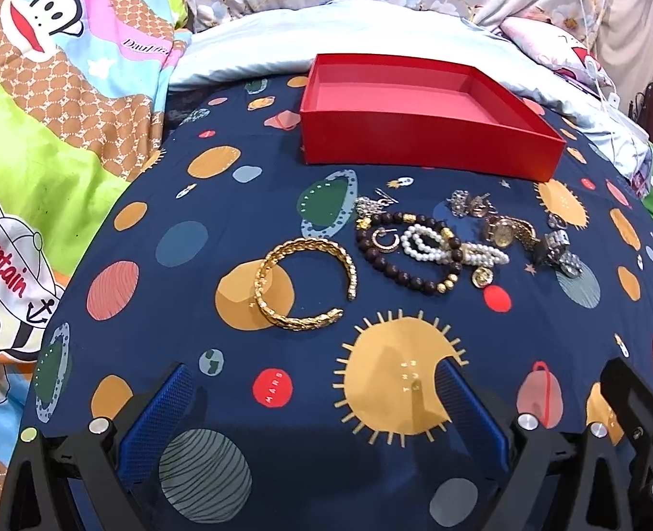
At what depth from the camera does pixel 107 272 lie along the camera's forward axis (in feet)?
0.578

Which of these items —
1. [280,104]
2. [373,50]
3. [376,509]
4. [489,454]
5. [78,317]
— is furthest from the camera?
[373,50]

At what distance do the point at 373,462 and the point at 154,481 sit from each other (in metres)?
0.106

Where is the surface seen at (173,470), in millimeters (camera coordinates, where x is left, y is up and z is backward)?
(72, -97, -101)

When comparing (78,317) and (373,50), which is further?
(373,50)

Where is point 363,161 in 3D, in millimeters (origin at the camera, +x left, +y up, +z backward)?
(-31, 85, -232)

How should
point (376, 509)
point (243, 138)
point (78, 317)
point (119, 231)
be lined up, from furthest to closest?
point (243, 138), point (119, 231), point (78, 317), point (376, 509)

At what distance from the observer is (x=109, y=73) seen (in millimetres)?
319

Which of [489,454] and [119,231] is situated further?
[119,231]

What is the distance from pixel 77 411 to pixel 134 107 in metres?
0.406

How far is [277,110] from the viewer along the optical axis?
1.053 ft

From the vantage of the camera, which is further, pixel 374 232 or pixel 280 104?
pixel 280 104

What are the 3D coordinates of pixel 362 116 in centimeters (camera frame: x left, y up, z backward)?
(-2.7, 11.0, -19.8)

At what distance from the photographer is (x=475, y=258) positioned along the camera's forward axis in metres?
0.165

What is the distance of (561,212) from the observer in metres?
0.205

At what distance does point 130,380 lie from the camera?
12.9 cm

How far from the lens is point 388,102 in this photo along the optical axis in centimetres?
32.4

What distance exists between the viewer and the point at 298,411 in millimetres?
124

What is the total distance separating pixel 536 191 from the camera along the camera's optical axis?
0.220 meters

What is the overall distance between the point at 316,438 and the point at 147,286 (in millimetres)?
140

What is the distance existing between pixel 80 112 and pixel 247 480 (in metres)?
0.460

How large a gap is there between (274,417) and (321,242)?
0.341 ft

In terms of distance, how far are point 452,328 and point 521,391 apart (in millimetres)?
55
